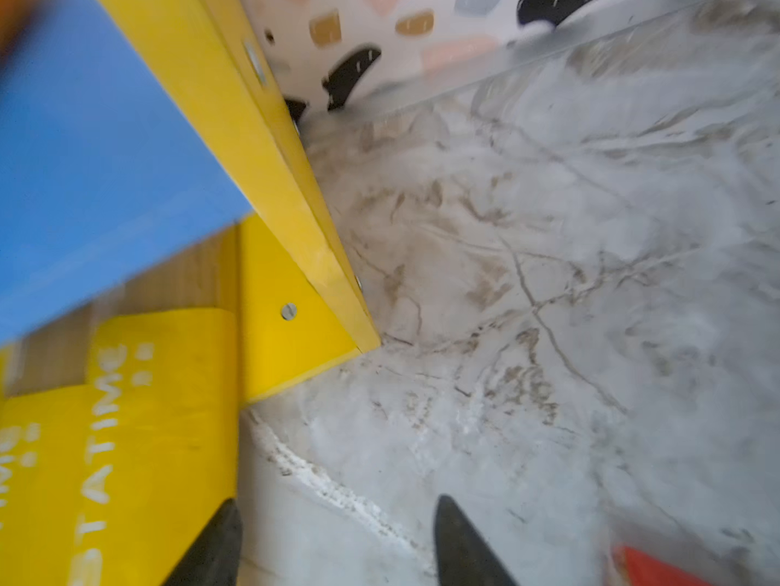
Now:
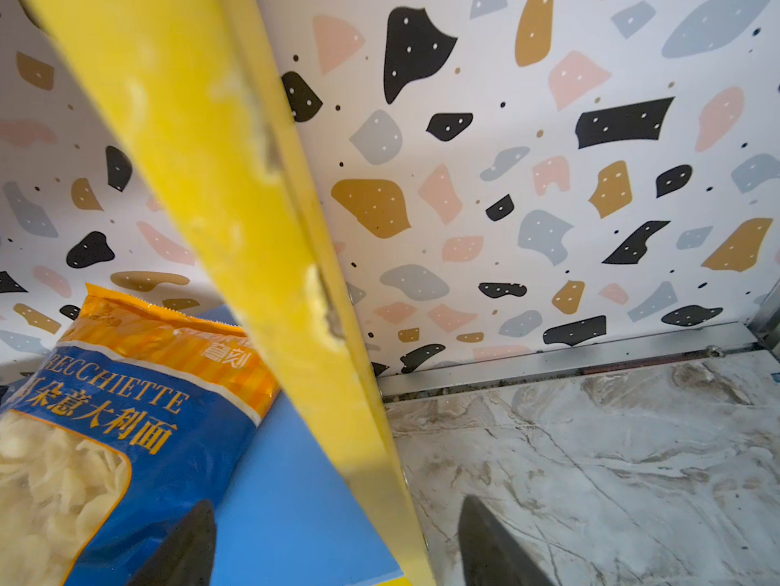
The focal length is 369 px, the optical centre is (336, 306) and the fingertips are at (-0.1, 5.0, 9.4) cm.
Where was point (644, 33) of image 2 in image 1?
out of view
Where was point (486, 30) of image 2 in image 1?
out of view
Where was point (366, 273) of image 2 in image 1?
out of view
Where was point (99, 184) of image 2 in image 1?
out of view
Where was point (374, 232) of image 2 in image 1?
out of view
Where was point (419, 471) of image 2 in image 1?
[350, 209]
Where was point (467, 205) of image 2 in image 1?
out of view
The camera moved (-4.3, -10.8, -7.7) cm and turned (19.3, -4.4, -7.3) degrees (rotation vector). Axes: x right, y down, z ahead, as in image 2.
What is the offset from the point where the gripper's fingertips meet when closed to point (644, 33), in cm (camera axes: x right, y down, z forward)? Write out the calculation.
In image 1: out of view, so can't triangulate
Depth ≈ 19.6 cm
Right of the camera ≈ 16.4 cm
Down from the camera ≈ -13.6 cm
Offset = (right, down, depth) − fingertips = (16.4, -13.6, 19.6) − (-0.1, 5.0, 9.4) = (16.5, -18.6, 10.2) cm
Between the fingers? no
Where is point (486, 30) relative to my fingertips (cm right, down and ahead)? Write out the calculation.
In image 1: out of view, so can't triangulate
Depth ≈ 19.5 cm
Right of the camera ≈ 8.0 cm
Down from the camera ≈ -13.7 cm
Offset = (right, down, depth) − fingertips = (8.0, -13.7, 19.5) − (-0.1, 5.0, 9.4) = (8.1, -18.7, 10.1) cm
Between the fingers? no
